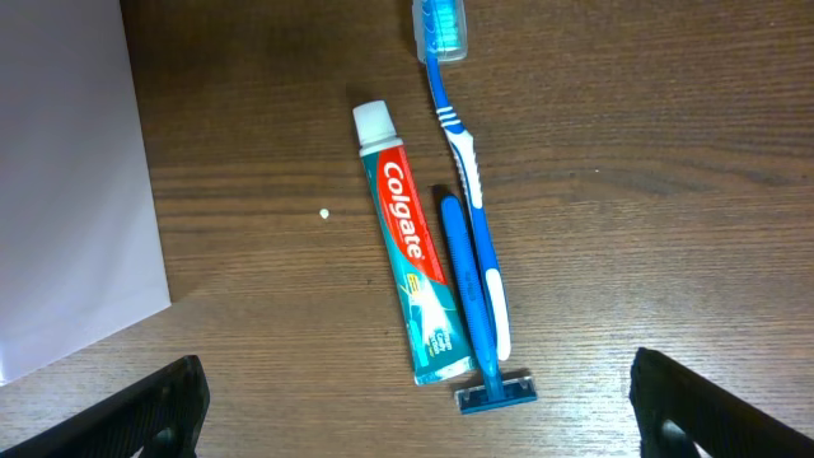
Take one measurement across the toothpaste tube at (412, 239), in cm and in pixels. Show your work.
Real span: about 14.3 cm
Endpoints: (379, 100), (446, 378)
Apparent span = sqrt((446 - 379)^2 + (378 - 100)^2) = 286 px
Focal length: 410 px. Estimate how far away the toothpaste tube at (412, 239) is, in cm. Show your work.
Depth = focal length * real span / apparent span = 410 * 14.3 / 286 = 20.5 cm
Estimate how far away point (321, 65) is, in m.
0.211
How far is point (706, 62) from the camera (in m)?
0.195
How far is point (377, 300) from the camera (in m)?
0.223
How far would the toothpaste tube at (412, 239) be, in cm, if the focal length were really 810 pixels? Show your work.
Depth = focal length * real span / apparent span = 810 * 14.3 / 286 = 40.5 cm
